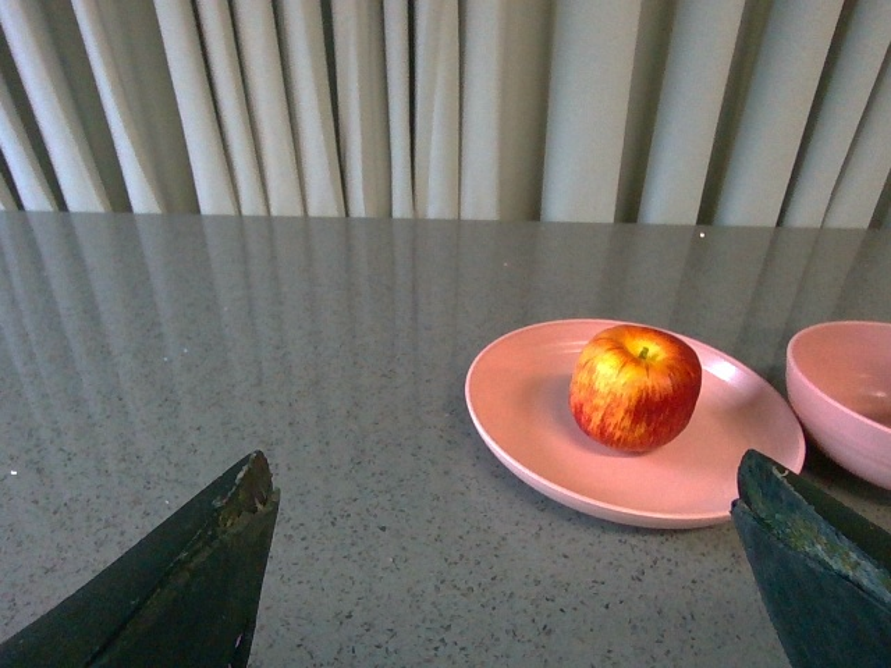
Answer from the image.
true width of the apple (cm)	6.6
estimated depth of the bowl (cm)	36.3
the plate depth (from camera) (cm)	30.3
